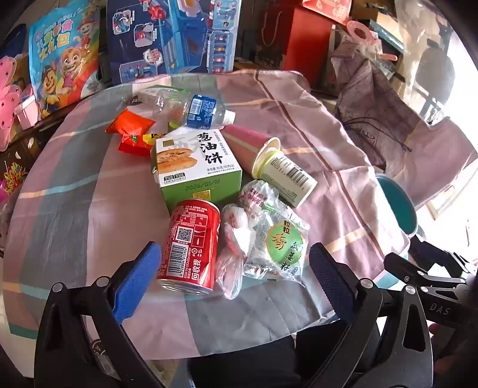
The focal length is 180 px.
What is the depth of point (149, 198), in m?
0.249
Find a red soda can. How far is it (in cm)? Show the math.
Location: (189, 247)
Endpoints: (166, 242), (217, 249)
Span in pixels = √((217 - 166)² + (249 - 242)²) = 51 px
True span ≈ 5.1 cm
Depth = focal length × true span / span in pixels = 180 × 5.1 / 51 = 18.0 cm
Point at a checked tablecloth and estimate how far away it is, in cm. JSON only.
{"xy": [89, 191], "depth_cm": 24.2}
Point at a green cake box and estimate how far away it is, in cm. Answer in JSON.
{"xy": [194, 166], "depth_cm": 21.0}
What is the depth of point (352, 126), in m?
0.554
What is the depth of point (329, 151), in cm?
36.8
